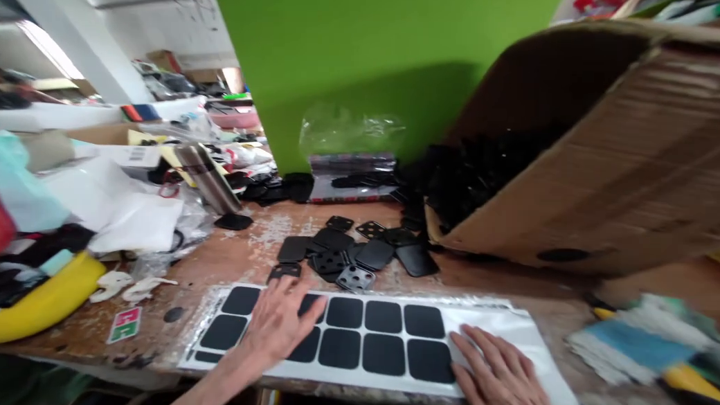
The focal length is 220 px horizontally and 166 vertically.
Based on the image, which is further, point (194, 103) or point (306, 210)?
point (194, 103)

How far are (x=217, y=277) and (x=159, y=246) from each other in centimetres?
15.6

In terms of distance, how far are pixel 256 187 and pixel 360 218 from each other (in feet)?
1.165

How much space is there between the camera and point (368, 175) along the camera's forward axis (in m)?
0.632

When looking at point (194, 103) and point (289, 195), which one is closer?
point (289, 195)

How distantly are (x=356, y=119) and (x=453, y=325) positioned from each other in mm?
587

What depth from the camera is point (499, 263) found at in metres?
0.424

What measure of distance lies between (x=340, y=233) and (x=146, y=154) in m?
0.535

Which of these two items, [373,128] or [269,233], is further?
[373,128]

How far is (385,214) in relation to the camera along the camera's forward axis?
55.3cm

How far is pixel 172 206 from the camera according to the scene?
0.481m

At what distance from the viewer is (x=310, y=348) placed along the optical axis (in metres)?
0.273

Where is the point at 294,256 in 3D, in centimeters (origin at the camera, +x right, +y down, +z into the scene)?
(-13.1, 14.5, 41.4)

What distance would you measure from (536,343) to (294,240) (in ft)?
1.393

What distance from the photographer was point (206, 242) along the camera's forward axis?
1.514 feet

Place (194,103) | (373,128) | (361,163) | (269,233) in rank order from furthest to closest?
(194,103), (361,163), (373,128), (269,233)

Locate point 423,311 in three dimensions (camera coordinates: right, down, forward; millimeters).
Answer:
(96, 221, 330)

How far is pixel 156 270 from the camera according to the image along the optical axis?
369mm

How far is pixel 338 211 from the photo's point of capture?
56.9cm

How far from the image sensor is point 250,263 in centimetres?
40.8

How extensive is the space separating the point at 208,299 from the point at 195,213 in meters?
0.301

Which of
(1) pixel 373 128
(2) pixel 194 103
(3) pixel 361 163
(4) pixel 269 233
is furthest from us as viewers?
(2) pixel 194 103

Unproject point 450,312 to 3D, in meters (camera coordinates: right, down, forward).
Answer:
(0.135, 0.220, 0.331)
